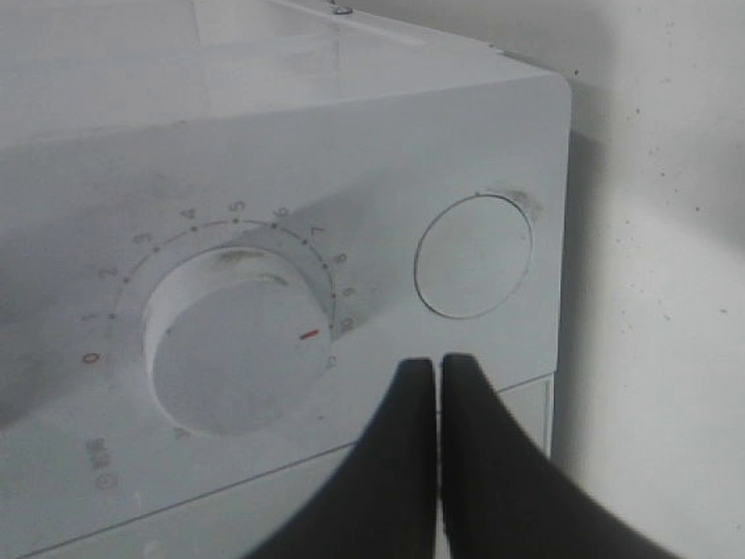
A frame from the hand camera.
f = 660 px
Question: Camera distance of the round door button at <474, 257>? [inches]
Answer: About 6.8 in

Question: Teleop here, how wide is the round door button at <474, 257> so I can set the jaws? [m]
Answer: About 0.035 m

